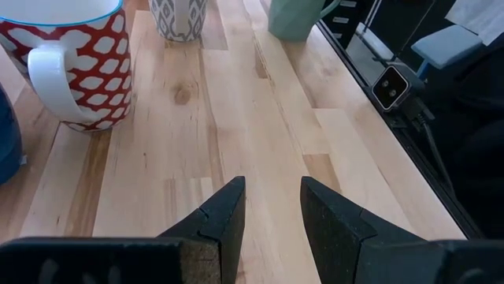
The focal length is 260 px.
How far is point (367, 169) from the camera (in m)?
0.265
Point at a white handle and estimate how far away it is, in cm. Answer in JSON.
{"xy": [46, 56], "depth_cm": 14.8}
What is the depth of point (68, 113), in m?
0.172
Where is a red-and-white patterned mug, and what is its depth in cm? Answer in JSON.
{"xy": [65, 39], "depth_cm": 15.8}
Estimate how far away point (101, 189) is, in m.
0.199
